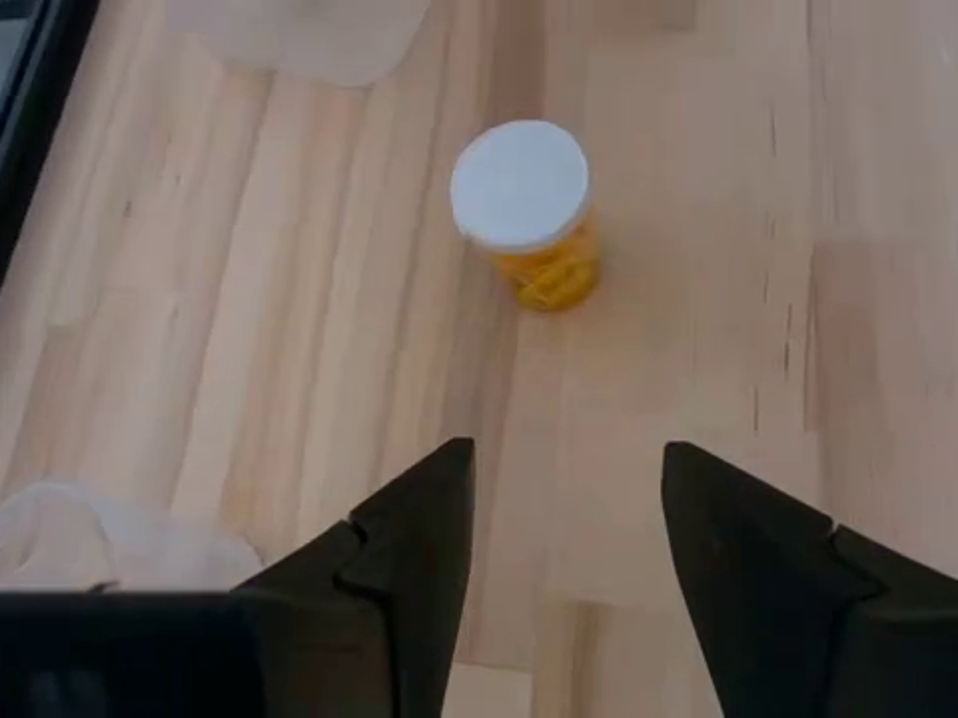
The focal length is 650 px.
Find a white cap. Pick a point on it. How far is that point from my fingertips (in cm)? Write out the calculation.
Where the fingertips would meet: pixel (581, 478), depth: about 11.0 cm
White cap: pixel (519, 182), depth: about 20.6 cm
Forward = object depth - fingertip depth = 20.6 - 11.0 = 9.6 cm
Right of the fingertips: about -1.1 cm
Down from the fingertips: about -7.7 cm
Straight-line distance = sqrt(forward^2 + right^2 + down^2) = sqrt(9.6^2 + (-1.1)^2 + (-7.7)^2) = 12.4 cm
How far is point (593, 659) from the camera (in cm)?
22.1
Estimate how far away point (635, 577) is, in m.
0.226
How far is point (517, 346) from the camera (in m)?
0.260
